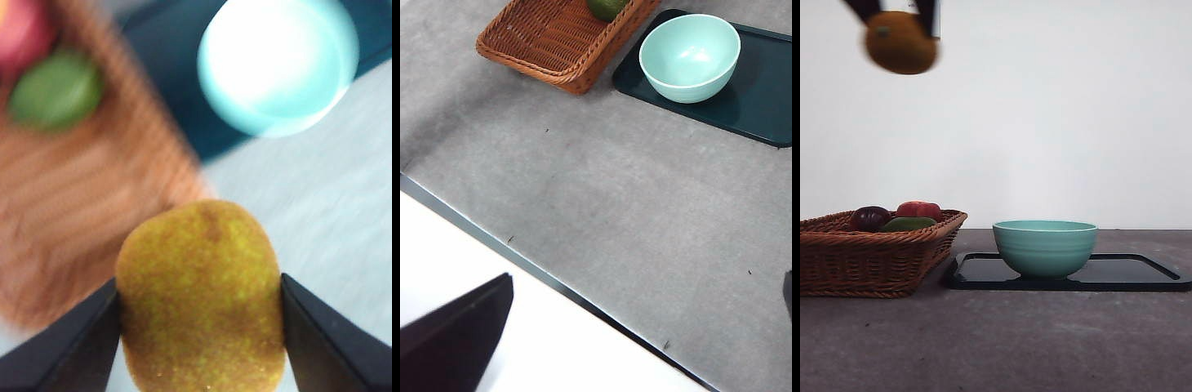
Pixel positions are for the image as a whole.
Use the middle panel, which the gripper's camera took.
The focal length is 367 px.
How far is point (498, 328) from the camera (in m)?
0.11
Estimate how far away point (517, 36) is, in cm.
55.9
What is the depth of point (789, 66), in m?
0.47
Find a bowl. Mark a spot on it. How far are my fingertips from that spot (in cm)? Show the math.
Where the fingertips would meet: at (651, 283), depth ≈ 12.3 cm
Bowl: at (689, 57), depth ≈ 49.3 cm
Forward = object depth - fingertip depth = 49.3 - 12.3 = 37.0 cm
Right of the fingertips ≈ 5.5 cm
Down from the fingertips ≈ -21.3 cm
Distance = sqrt(forward^2 + right^2 + down^2) = sqrt(37.0^2 + 5.5^2 + (-21.3)^2) = 43.0 cm
